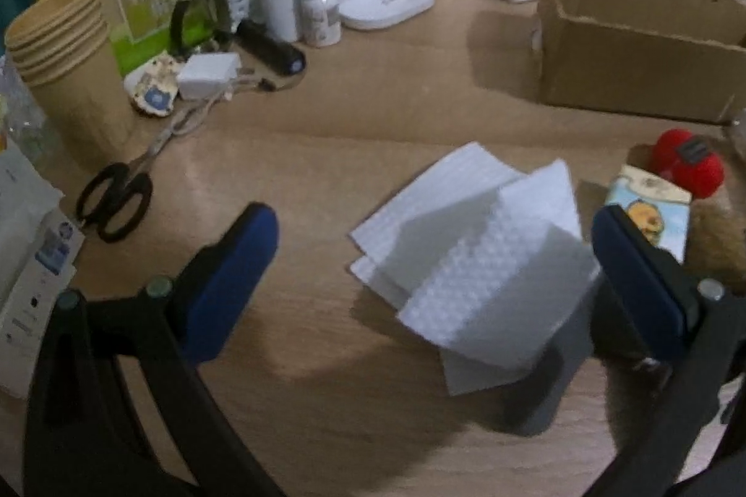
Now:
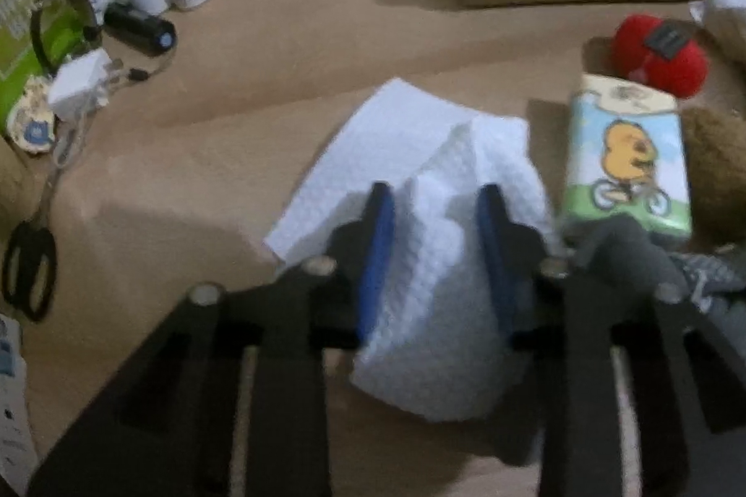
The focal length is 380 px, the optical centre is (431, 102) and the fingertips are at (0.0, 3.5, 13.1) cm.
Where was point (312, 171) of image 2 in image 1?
[400, 192]
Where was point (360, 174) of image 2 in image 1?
[438, 201]
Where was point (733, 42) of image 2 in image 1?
out of view
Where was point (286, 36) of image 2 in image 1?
[398, 91]
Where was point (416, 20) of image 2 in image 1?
[505, 104]
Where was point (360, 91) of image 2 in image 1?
[450, 146]
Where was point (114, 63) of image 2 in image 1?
[244, 69]
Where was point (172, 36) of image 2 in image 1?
[302, 64]
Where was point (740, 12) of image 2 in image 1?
out of view
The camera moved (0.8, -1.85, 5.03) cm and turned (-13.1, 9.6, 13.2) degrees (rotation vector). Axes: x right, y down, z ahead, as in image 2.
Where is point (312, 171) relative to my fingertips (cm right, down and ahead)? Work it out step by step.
Same point in image 1: (400, 192)
Lens distortion: small
Without the rotation = (400, 192) rotated by (13.1, -9.6, -13.2) degrees = (348, 117)
Parallax in y = 117 - 171 = -54 px
Pixels from centre = 117 - 102 = 15 px
Depth = (focal length * move down - pixels from centre * move ahead) / parallax = (380 * (-1.85) - 15 * 5.03) / (-54) = (-703 - 75.45) / (-54) = -778.45 / (-54) = 14.4 cm
Right of the camera ≈ -4.7 cm
Down from the camera ≈ 2.8 cm
Offset = (right, down, depth) - fingertips = (-4.7, 2.8, 14.4) - (0.0, 3.5, 13.1) = (-4.7, -0.7, 1.3) cm
Between the fingers? no
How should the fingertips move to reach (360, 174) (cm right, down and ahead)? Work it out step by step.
Same point in image 1: (438, 201)
Lens distortion: small
Without the rotation = (438, 201) rotated by (13.1, -9.6, -13.2) degrees = (387, 116)
Parallax in y = 116 - 174 = -58 px
Pixels from centre = 116 - 102 = 14 px
Depth = (focal length * move down - pixels from centre * move ahead) / parallax = (380 * (-1.85) - 14 * 5.03) / (-58) = (-703 - 70.42) / (-58) = -773.42 / (-58) = 13.3 cm
Right of the camera = (x - centre x) * depth / focal length = (360 - 431) * 13.3 / 380 = -2.5 cm
Down from the camera = (y - centre y) * depth / focal length = (174 - 102) * 13.3 / 380 = 2.5 cm
Offset = (right, down, depth) - fingertips = (-2.5, 2.5, 13.3) - (0.0, 3.5, 13.1) = (-2.5, -1.0, 0.2) cm
Between the fingers? maybe
